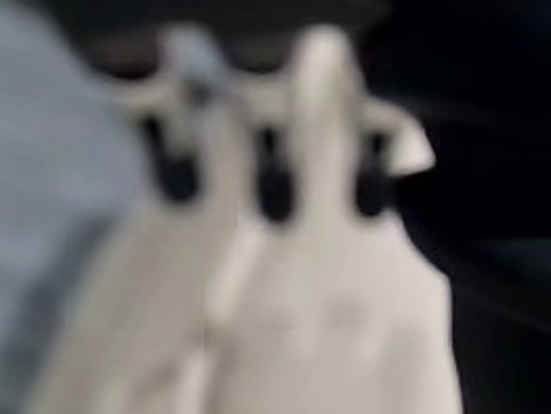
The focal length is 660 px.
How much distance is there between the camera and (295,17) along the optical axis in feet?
0.291

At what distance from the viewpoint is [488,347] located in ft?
0.240

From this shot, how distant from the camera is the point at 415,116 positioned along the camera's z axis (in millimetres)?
70

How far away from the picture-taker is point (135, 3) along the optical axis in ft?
0.297
